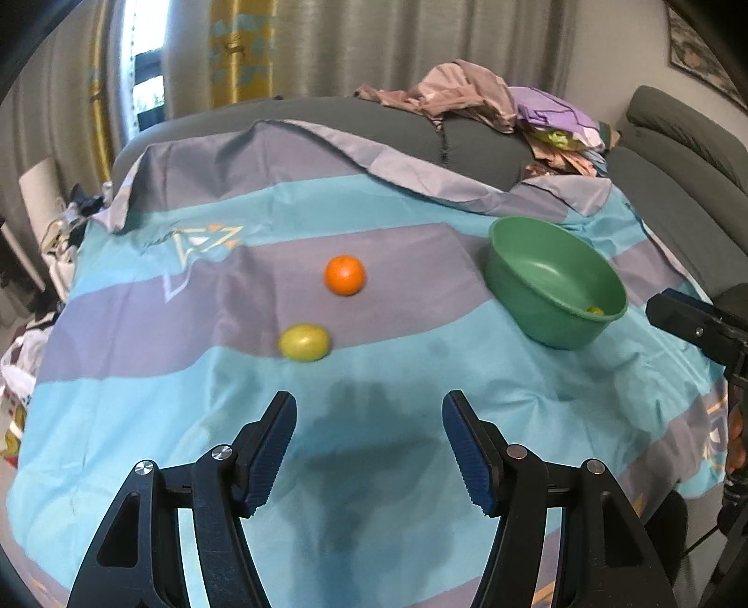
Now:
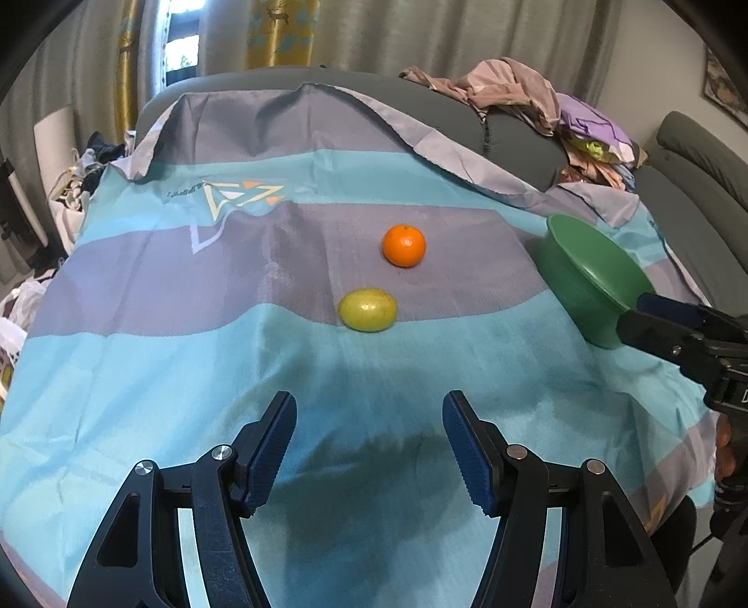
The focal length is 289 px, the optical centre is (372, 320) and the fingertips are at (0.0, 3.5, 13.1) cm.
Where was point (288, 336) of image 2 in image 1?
[234, 373]
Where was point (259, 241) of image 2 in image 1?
[214, 290]
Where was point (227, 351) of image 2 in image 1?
[189, 388]
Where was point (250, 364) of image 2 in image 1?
[204, 398]
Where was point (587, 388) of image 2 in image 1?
[527, 398]
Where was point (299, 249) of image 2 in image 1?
[248, 293]
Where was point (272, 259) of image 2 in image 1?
[223, 306]
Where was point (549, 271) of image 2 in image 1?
[495, 280]
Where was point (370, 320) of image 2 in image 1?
[303, 352]
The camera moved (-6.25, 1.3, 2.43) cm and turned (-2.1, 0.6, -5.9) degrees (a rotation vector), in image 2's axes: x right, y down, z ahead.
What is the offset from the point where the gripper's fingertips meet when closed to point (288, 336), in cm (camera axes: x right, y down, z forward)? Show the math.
Same point in image 1: (234, 373)
Lens distortion: too large to triangulate
Depth ≈ 19.6 cm
Right of the camera ≈ -5.9 cm
Down from the camera ≈ 1.1 cm
Offset = (right, down, depth) − fingertips = (-5.9, 1.1, 19.6) − (0.0, 3.5, 13.1) = (-5.9, -2.4, 6.5) cm
Between the fingers? no
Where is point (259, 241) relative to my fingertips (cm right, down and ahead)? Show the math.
Same point in image 1: (214, 290)
Lens distortion: too large to triangulate
Depth ≈ 25.1 cm
Right of the camera ≈ -10.7 cm
Down from the camera ≈ -7.5 cm
Offset = (right, down, depth) − fingertips = (-10.7, -7.5, 25.1) − (0.0, 3.5, 13.1) = (-10.7, -11.0, 12.0) cm
Between the fingers? no
